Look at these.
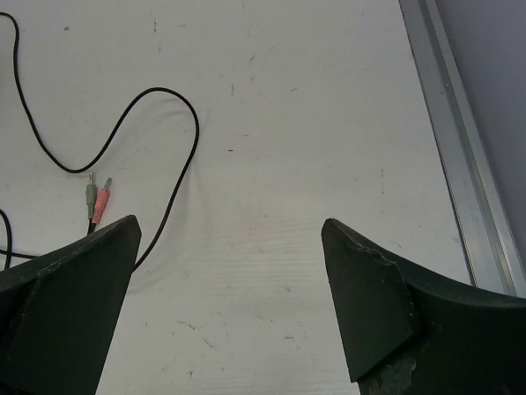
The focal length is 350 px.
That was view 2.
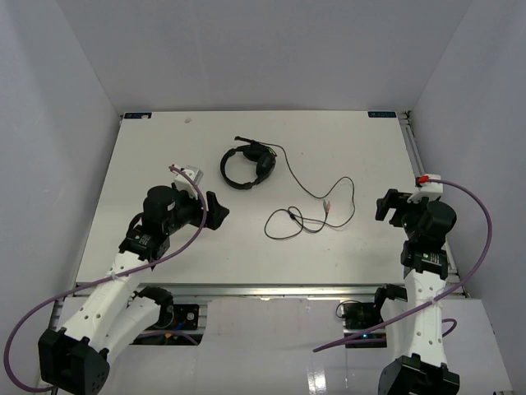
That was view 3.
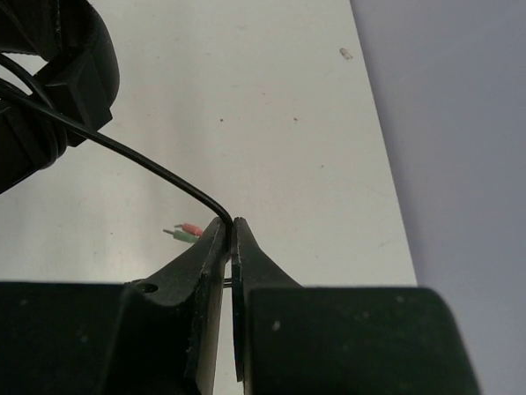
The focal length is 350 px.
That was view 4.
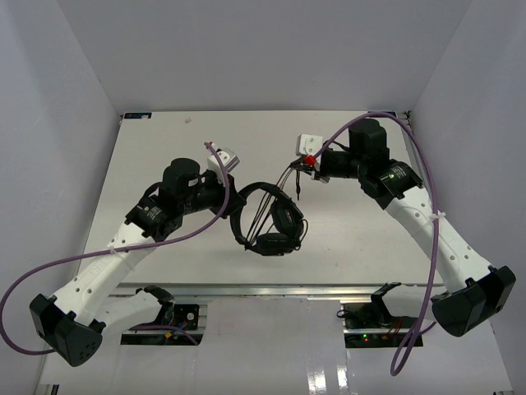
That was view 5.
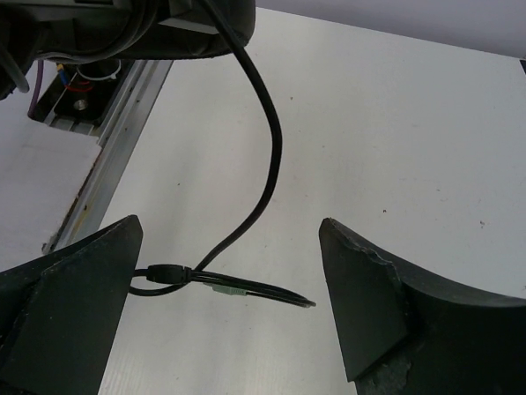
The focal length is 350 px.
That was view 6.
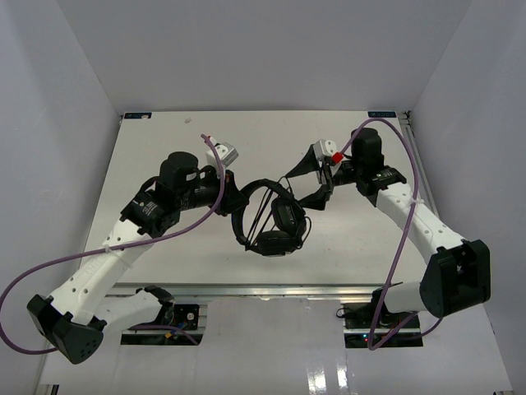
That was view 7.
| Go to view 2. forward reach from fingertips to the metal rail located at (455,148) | 14.9 cm |
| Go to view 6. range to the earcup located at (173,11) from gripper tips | 8.5 cm |
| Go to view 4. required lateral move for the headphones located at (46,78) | Left |
